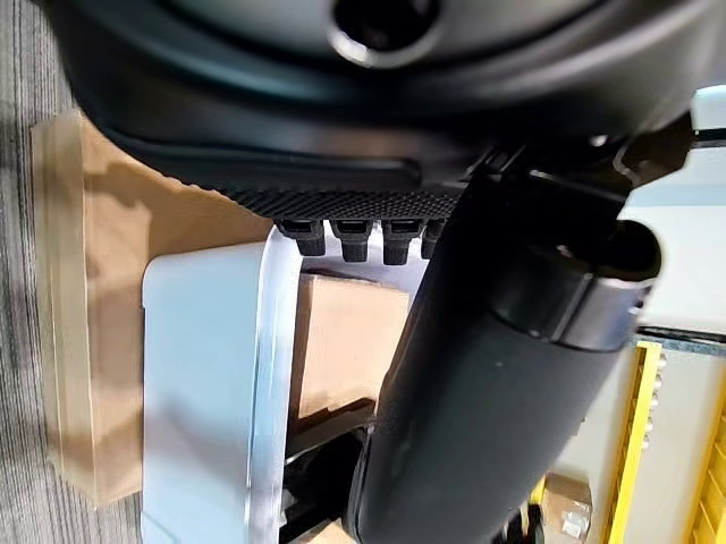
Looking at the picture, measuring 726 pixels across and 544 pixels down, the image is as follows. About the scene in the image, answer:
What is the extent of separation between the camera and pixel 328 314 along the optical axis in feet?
1.389

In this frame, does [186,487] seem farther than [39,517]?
No

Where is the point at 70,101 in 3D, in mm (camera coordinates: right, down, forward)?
(-432, -257, 477)

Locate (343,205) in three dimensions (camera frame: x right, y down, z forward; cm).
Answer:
(-0.9, -2.0, 8.7)

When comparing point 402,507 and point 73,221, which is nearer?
point 402,507

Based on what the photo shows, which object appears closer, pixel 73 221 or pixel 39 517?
pixel 73 221

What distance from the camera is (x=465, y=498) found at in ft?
0.255

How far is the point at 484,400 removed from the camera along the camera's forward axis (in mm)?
63

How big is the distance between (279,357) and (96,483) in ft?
1.217

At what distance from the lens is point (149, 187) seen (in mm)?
432

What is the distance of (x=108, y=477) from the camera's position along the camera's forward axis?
0.445 metres

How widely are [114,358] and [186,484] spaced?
18.0cm

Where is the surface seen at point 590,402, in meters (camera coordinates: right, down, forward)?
(0.039, 0.022, 0.065)

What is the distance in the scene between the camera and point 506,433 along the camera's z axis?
6.6cm

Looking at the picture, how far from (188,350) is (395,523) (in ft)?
1.159

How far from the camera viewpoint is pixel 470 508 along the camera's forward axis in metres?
0.080

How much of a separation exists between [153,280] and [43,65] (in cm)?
33.4

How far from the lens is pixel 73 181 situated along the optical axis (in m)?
0.391

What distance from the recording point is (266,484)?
294 millimetres

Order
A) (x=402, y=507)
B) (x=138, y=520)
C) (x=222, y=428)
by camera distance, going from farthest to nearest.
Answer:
1. (x=138, y=520)
2. (x=222, y=428)
3. (x=402, y=507)

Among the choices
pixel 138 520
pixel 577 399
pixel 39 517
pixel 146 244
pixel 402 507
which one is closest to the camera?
pixel 577 399

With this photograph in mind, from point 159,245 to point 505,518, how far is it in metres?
0.499

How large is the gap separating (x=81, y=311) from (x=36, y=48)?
1.165ft
